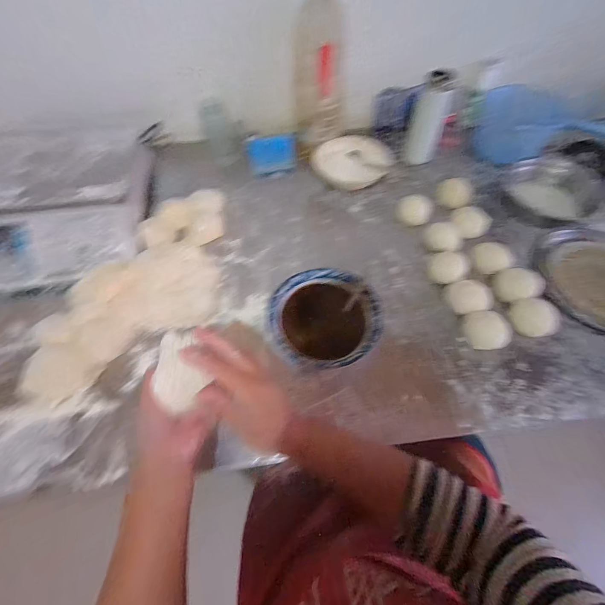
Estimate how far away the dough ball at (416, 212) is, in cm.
65.1
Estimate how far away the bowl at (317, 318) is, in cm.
50.0
